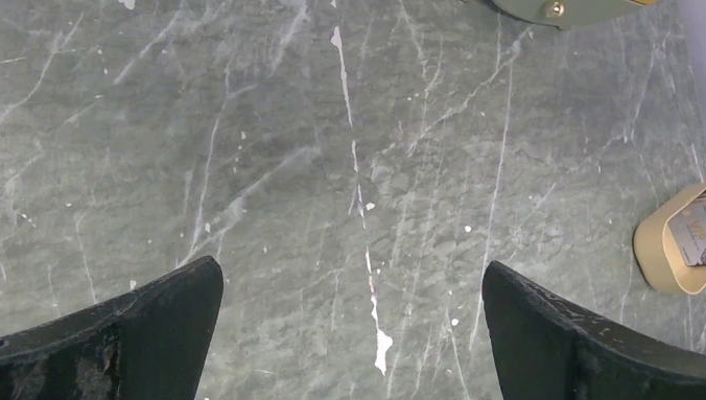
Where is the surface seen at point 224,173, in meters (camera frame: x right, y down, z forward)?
(-0.105, -0.021, 0.373)

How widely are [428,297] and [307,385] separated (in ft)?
0.457

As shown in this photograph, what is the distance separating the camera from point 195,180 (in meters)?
0.363

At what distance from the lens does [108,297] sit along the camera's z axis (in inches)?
12.82

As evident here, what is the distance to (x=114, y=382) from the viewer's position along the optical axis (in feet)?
0.287

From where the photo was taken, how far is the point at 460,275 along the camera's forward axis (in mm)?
449

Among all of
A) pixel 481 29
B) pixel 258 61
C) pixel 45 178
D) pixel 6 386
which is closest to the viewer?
pixel 6 386

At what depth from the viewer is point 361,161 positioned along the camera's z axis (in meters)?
0.425

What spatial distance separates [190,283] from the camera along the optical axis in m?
0.124

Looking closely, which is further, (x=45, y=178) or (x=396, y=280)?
(x=396, y=280)

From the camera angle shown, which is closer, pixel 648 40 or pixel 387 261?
pixel 387 261

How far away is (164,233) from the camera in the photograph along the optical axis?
34.8 centimetres

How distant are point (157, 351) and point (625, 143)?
2.113 feet

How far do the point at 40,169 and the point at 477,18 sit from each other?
17.81 inches

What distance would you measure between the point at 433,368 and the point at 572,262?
222 millimetres

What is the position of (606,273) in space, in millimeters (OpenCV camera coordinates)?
(309, 89, 534)

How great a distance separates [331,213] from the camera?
0.405 m

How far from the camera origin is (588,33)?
0.594m

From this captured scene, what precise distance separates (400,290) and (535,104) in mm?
286

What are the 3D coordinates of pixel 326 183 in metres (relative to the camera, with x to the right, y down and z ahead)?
(-0.023, -0.015, 0.407)

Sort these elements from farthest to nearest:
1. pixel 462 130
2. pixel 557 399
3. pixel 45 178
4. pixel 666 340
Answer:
1. pixel 666 340
2. pixel 462 130
3. pixel 45 178
4. pixel 557 399

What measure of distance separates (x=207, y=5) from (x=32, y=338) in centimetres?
36.8

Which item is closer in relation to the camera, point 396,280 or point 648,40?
point 396,280
